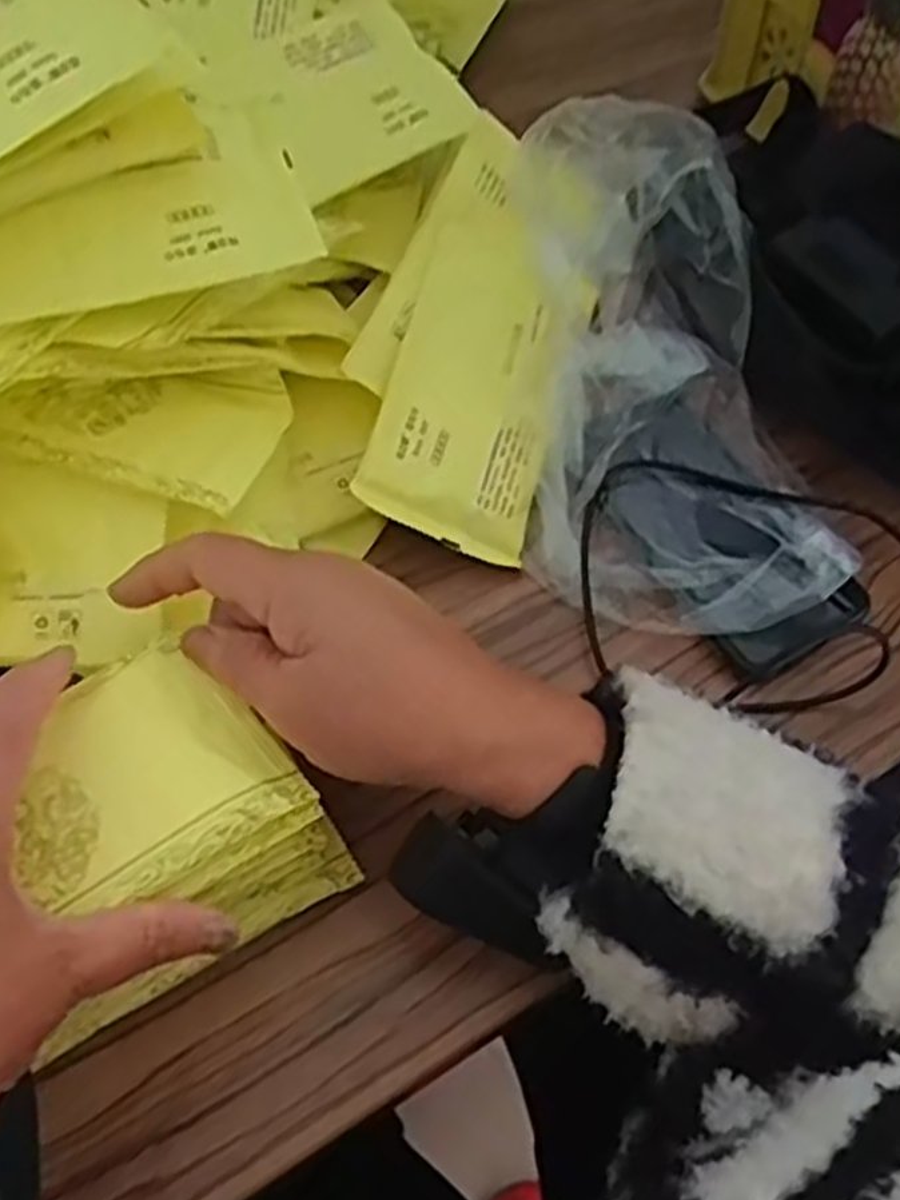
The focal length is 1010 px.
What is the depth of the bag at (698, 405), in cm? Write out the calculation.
Endpoints: (565, 101), (743, 635)
True size ≈ 27.2 cm
Size in the image = √((743 − 565)² + (635 − 101)²) = 563 px
Distance = focal length × true size ÷ size in the image = 1010 × 27.2 ÷ 563 = 48.8 cm
